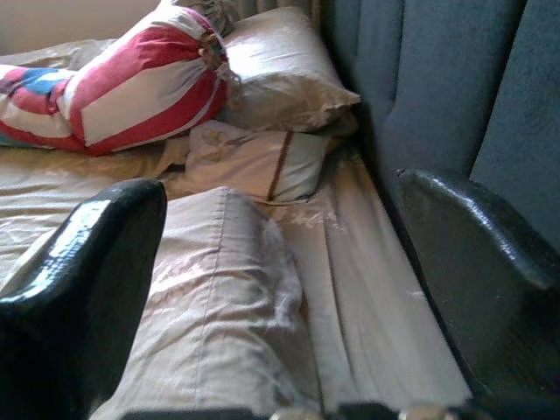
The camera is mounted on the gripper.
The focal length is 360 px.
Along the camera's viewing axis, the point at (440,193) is 8.2 centimeters out.
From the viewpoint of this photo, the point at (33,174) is 81.4 centimeters away.
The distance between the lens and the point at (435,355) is 43.5 centimeters.
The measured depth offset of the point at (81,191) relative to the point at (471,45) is 40.6 centimeters.
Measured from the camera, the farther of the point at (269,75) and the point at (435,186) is the point at (269,75).
